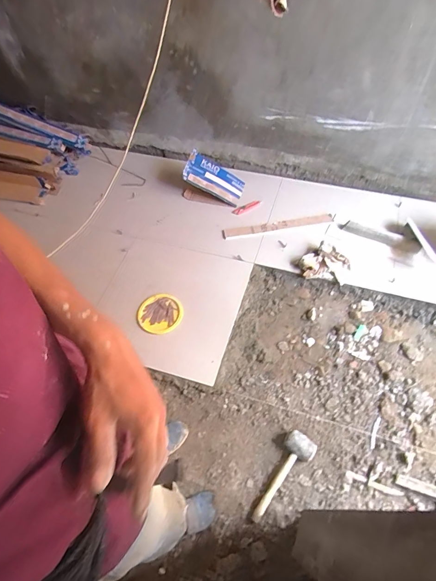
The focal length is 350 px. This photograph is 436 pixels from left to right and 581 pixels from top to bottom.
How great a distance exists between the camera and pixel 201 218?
1849mm

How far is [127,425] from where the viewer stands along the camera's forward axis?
0.31 m

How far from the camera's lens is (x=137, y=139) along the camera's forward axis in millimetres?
2171

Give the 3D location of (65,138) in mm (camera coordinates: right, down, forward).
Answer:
(-894, -891, 2082)

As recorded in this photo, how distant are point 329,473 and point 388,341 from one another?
0.60 meters

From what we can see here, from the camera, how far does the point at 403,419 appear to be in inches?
50.29

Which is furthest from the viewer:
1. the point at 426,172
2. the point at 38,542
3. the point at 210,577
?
the point at 426,172

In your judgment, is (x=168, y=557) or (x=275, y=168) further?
(x=275, y=168)

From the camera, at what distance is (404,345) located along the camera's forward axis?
1.45 meters

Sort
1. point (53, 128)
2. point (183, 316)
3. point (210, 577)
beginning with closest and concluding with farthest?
point (210, 577), point (183, 316), point (53, 128)

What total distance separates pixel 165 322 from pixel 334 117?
1241 millimetres

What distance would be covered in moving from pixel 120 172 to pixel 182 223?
557 mm

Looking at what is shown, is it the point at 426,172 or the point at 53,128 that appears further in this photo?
the point at 53,128

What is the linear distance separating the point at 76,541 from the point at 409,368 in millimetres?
1402

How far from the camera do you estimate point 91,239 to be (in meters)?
1.83

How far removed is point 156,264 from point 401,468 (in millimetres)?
1326

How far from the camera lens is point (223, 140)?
1.92m

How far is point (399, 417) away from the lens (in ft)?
4.21

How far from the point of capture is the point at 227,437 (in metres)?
1.23

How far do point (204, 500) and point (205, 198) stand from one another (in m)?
1.42

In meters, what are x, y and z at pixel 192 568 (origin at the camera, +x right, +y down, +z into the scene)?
(-0.078, 0.853, 1.037)

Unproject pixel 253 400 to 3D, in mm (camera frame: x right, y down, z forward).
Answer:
(136, 420, 1305)

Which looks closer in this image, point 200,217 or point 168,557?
point 168,557
